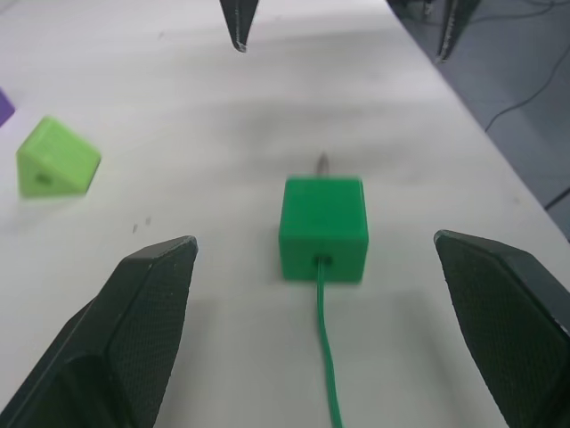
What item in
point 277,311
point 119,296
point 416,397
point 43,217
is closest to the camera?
point 119,296

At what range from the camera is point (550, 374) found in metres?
0.059

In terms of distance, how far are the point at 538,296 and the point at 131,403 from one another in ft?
0.247

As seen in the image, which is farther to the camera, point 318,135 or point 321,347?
point 318,135

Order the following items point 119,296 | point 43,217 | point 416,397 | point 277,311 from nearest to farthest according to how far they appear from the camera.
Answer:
point 119,296, point 416,397, point 277,311, point 43,217

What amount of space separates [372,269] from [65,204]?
0.145 meters

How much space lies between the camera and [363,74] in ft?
0.782

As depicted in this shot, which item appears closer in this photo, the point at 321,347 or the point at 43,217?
the point at 321,347

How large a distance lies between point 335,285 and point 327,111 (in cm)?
11.8

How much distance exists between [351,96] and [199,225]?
5.06 inches

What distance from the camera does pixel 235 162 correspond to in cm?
17.8

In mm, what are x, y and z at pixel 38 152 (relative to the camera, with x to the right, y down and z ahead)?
(-111, -27, 156)

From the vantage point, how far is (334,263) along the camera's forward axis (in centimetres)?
11.9

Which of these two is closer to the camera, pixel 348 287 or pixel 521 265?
pixel 521 265

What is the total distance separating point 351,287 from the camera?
125 millimetres

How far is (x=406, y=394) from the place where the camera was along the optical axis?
9.6 centimetres

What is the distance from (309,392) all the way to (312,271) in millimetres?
39

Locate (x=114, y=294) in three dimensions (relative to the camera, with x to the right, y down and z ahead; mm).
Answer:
(-32, 15, 65)

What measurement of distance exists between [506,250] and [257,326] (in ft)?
0.250

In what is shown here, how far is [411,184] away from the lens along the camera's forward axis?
0.160 m

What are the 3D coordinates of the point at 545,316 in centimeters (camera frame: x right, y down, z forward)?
(4.5, 1.8, 5.9)

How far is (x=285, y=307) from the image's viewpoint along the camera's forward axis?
12.2 cm

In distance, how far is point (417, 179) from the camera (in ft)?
0.534
